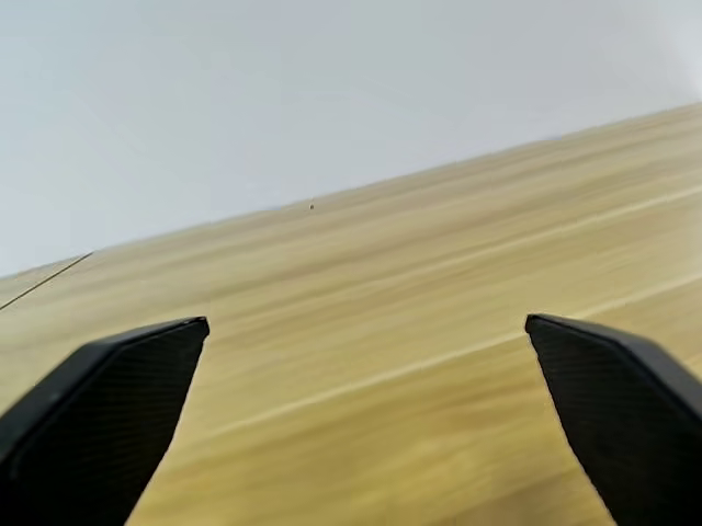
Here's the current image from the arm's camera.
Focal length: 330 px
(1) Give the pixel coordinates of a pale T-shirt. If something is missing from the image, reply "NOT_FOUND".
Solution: NOT_FOUND
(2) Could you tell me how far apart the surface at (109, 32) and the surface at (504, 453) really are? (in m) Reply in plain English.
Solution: Measured point to point, the surface at (109, 32) and the surface at (504, 453) are 0.602 metres apart.
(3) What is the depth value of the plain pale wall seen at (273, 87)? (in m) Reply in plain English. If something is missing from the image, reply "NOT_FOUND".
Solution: The z-distance from the camera to the plain pale wall seen at (273, 87) is 0.475 metres.
